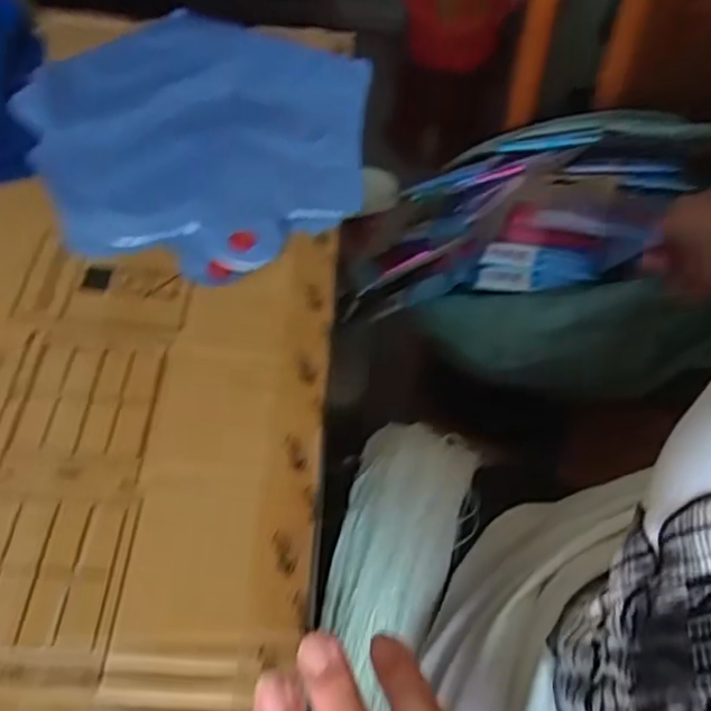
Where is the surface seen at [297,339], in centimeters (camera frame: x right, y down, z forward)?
(-3.2, -0.9, 38.7)

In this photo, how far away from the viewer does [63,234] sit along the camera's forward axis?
1.371 ft

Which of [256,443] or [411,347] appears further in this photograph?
[411,347]

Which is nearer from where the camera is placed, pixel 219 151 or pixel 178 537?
pixel 178 537

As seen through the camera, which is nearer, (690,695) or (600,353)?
(690,695)

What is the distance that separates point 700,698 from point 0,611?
0.867 feet

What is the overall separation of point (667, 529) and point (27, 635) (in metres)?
0.251

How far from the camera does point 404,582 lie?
0.501 m

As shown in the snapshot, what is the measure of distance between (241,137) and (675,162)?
1.749ft

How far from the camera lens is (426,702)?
0.236m

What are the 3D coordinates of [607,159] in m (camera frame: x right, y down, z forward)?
(0.284, -0.220, 0.790)

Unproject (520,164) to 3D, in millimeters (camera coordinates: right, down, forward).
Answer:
(189, -217, 800)

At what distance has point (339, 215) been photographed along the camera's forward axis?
0.452 meters

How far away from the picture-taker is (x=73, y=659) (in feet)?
0.926

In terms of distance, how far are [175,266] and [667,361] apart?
21.33 inches

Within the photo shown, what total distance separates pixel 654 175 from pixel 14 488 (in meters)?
0.721

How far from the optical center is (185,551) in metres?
0.311

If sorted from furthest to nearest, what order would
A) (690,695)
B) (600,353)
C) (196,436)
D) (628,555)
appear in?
(600,353) > (196,436) > (628,555) > (690,695)

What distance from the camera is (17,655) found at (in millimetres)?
281

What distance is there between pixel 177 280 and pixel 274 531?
164mm

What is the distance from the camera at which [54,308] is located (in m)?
0.387

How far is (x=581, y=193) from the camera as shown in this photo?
78.3 centimetres

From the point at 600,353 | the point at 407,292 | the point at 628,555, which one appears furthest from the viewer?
the point at 407,292
